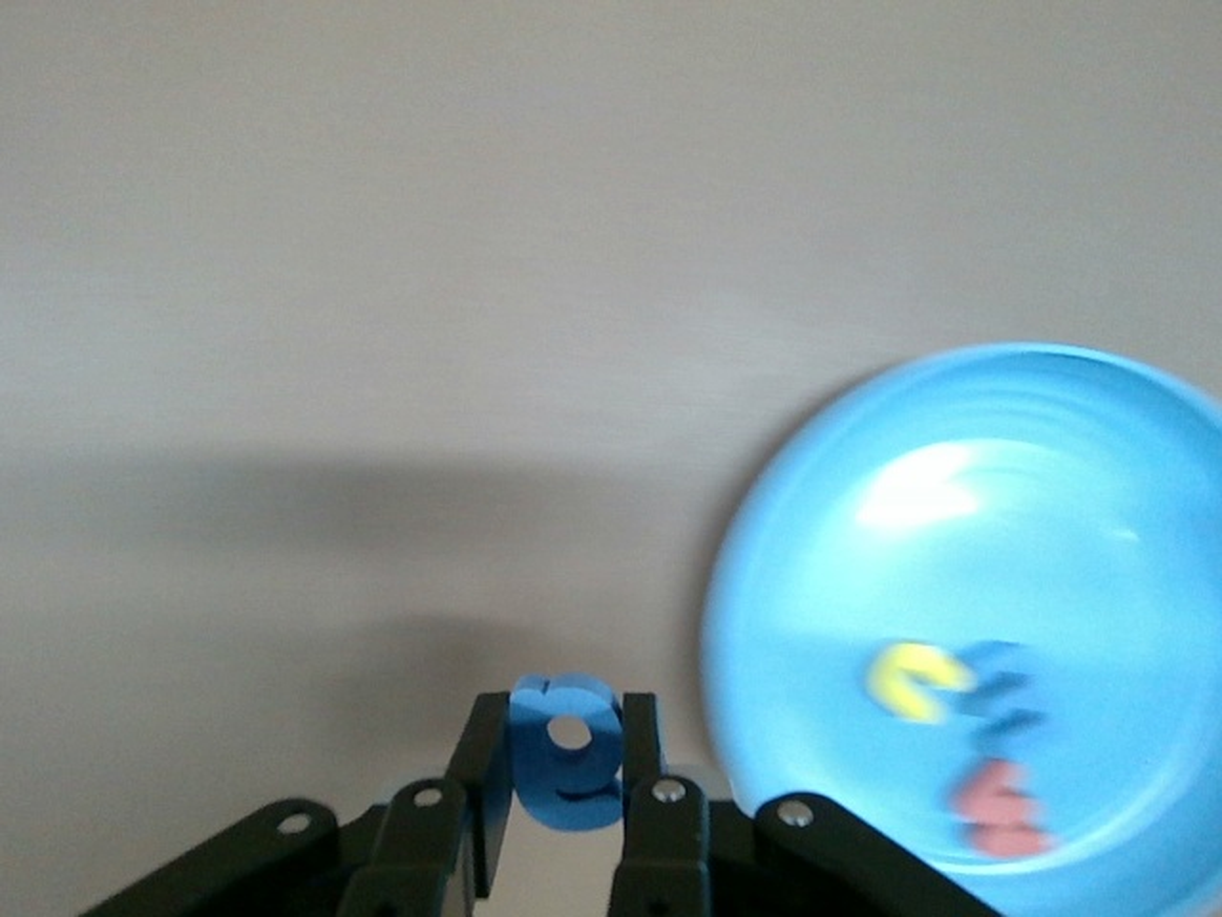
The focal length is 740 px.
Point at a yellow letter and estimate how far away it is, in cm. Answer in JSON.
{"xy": [894, 669], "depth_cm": 24.5}
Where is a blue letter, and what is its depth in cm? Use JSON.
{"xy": [568, 755], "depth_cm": 14.8}
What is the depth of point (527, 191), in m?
0.247
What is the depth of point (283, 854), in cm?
10.1
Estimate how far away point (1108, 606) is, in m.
0.251
